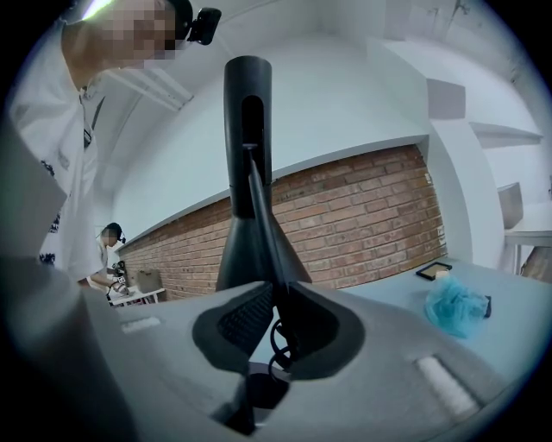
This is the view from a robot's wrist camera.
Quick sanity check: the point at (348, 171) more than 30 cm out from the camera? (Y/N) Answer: Y
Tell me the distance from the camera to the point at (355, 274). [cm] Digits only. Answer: 59.1
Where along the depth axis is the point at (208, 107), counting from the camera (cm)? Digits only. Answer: 85.8
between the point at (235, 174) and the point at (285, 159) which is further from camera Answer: point at (285, 159)
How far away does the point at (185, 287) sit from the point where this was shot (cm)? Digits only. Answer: 97.0
